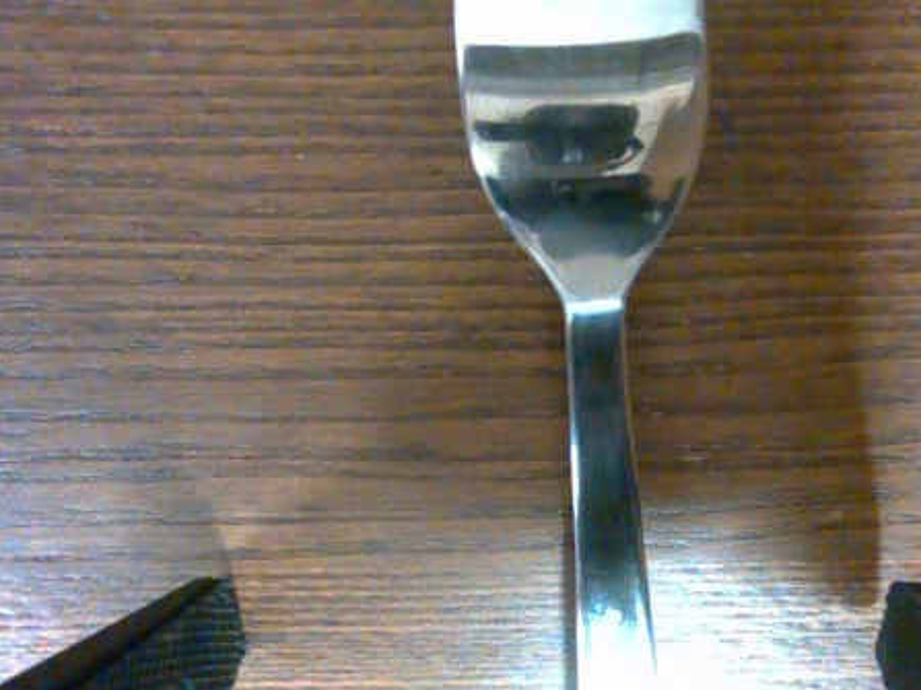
- To line the hand up with the fork at (580, 186), how far left or right, and how far up or down? (in inches)
= right: 0.1, then up: 2.3
